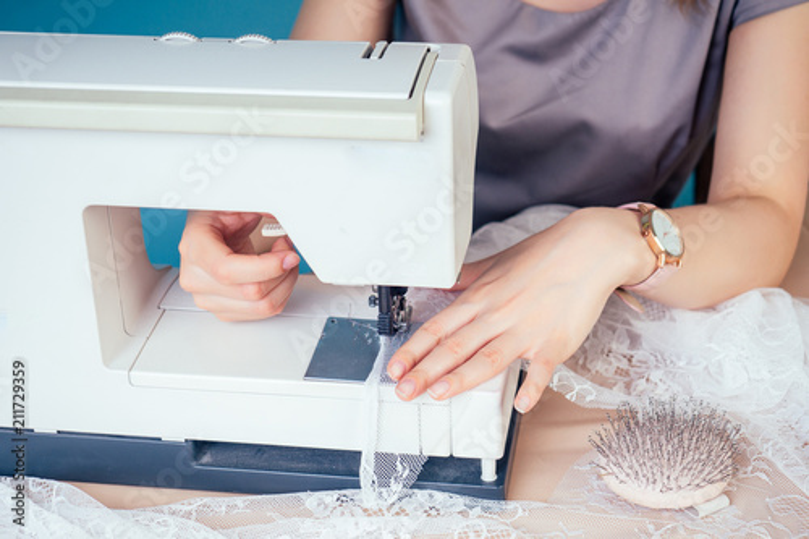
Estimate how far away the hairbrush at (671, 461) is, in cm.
109.8
